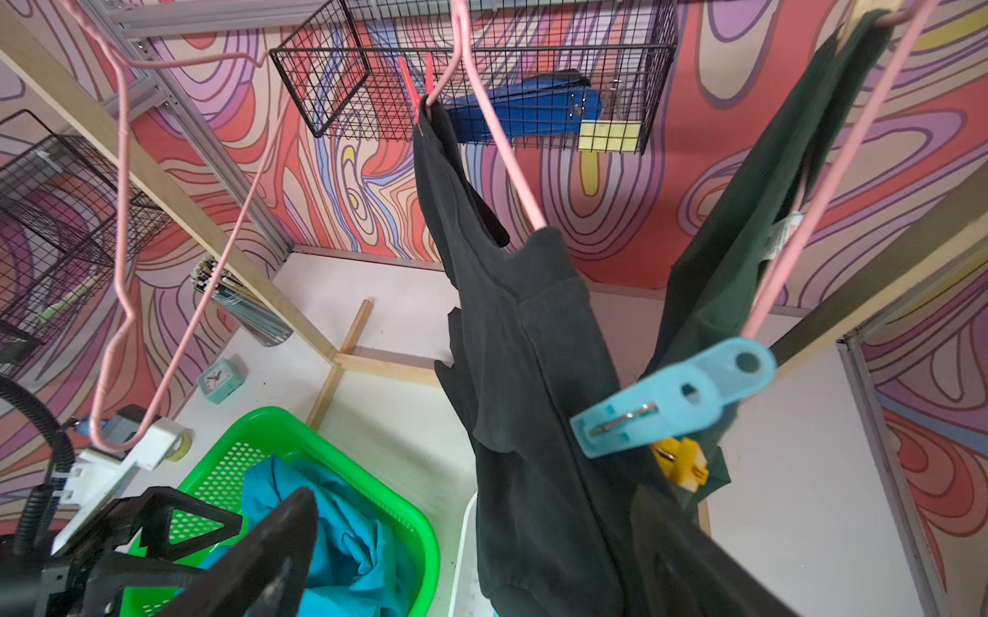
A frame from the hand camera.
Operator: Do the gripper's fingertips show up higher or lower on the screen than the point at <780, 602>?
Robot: higher
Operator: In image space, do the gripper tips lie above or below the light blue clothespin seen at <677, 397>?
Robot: below
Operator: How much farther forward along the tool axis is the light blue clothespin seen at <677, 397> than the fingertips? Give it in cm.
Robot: 0.5 centimetres
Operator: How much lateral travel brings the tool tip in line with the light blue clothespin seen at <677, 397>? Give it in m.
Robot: right 0.044 metres
